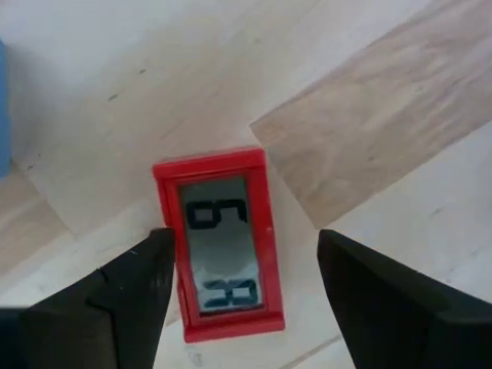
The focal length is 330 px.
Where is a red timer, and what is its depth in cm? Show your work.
Location: (213, 195)
Edge pixels: (207, 156), (233, 337)
Size in pixels = sqrt((233 - 207)**2 + (337 - 156)**2) = 183 px
Actual size ~ 6.3 cm
Distance from the camera = focal length * actual size / size in pixels = 330 * 6.3 / 183 = 11.4 cm
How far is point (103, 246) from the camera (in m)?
0.118
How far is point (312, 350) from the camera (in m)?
0.129
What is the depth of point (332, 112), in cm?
11.2
